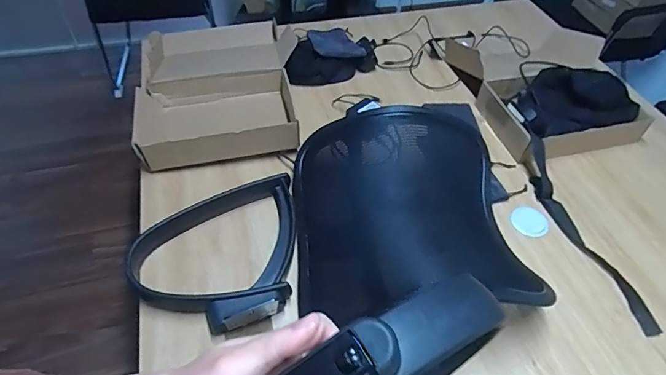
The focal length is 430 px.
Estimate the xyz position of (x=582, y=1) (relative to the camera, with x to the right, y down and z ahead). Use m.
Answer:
(1.225, -0.912, 2.114)

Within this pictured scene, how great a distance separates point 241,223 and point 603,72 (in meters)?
0.88

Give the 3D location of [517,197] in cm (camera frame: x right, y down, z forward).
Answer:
(37.0, 1.9, 86.8)

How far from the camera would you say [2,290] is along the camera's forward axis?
1547 millimetres

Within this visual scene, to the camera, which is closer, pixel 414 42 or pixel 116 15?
pixel 414 42

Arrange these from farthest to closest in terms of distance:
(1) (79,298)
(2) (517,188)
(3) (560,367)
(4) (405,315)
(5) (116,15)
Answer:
1. (5) (116,15)
2. (1) (79,298)
3. (2) (517,188)
4. (3) (560,367)
5. (4) (405,315)

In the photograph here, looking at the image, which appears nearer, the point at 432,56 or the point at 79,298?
the point at 432,56

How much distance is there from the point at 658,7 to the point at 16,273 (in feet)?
9.07

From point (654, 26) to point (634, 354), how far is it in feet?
5.99

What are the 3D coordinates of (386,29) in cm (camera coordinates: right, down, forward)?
(15.8, -46.9, 127.9)

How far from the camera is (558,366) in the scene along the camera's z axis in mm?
639

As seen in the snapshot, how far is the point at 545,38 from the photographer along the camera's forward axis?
3.954 feet

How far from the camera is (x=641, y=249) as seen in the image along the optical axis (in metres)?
0.79

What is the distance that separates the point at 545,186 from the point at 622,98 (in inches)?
13.04

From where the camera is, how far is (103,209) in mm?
1807

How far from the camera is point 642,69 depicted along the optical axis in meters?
2.09

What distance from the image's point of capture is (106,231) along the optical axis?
1.73m

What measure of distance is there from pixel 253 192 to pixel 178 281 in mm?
205

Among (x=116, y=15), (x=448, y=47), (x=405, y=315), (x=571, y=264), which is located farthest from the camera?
(x=116, y=15)

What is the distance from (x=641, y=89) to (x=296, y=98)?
199.4 cm

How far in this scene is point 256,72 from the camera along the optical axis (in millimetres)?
1029

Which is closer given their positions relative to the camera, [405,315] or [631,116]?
[405,315]

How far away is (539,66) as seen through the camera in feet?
3.36
